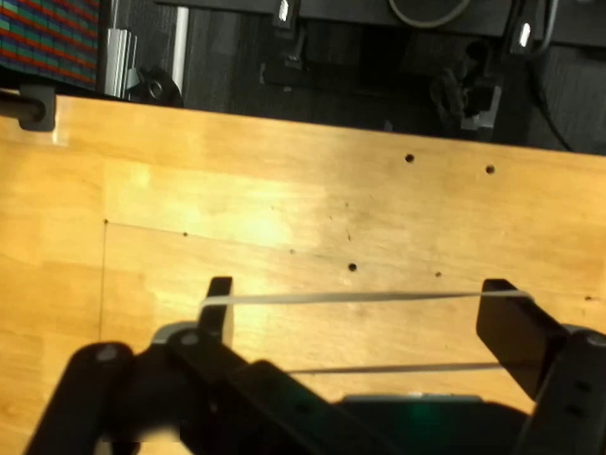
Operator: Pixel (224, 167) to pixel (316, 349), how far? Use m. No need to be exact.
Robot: Close to 0.23 meters.
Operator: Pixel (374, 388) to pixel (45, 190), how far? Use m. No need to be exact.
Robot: Close to 0.46 meters.
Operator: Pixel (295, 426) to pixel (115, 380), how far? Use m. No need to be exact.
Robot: Close to 0.04 meters.
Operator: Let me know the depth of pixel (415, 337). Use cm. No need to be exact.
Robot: The camera is 52 centimeters from pixel (415, 337).
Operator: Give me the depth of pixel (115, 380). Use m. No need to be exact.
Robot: Looks like 0.10 meters.
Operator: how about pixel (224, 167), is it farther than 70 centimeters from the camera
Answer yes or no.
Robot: no
